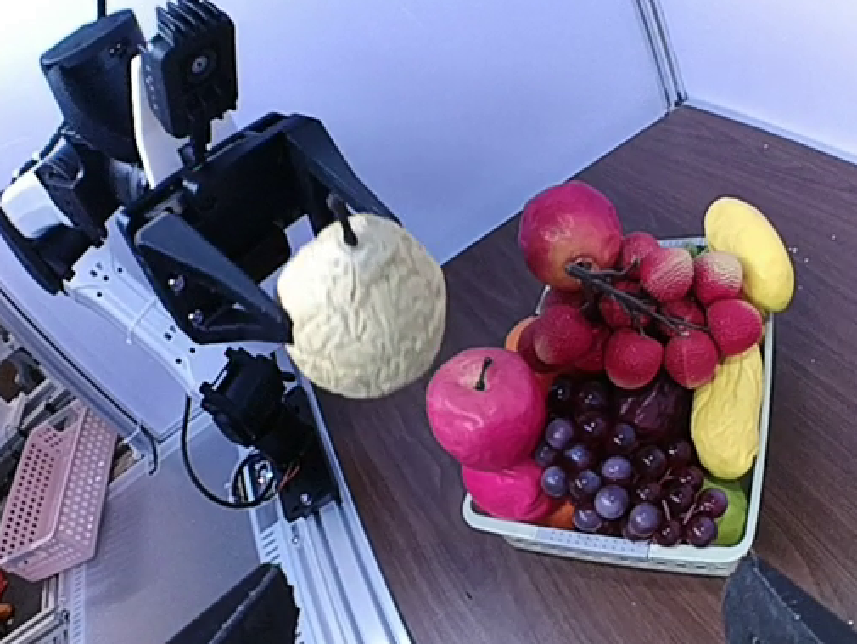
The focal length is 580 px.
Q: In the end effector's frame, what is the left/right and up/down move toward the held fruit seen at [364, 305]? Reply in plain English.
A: 2.0 inches to the left and 0.2 inches up, then it's aligned.
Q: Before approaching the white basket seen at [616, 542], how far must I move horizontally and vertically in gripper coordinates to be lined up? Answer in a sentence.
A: Aligning the claw with the white basket seen at [616, 542] in the gripper's frame takes 2.8 inches to the right and 7.8 inches down.
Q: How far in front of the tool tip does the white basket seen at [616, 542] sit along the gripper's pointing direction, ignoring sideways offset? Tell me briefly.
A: 7.4 inches forward.
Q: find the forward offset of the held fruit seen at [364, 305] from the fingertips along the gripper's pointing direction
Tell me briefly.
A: 4.5 inches or so.
